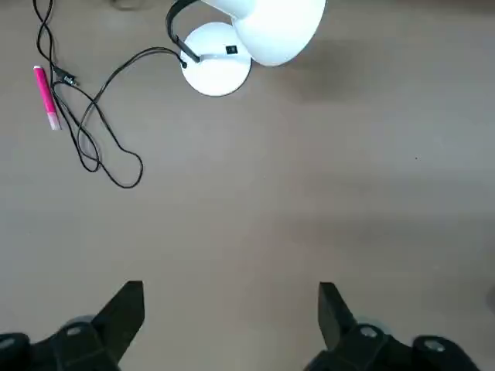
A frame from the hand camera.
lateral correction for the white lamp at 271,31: right
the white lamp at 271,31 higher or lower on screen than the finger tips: higher
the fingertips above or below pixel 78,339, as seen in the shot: above
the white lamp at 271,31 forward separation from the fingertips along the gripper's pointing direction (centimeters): 17.6
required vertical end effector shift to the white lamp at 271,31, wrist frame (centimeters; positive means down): -19.3
